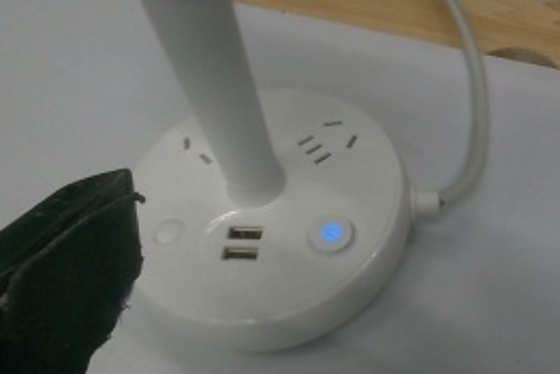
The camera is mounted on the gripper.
Prompt: Let's figure out how wide the round button at (330, 236) is. (Unit: cm) Answer in JSON.
Response: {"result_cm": 1.6}

Prompt: what is distance of the round button at (330, 236) to the camera
(Unit: cm) Answer in JSON.
Response: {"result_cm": 16.3}

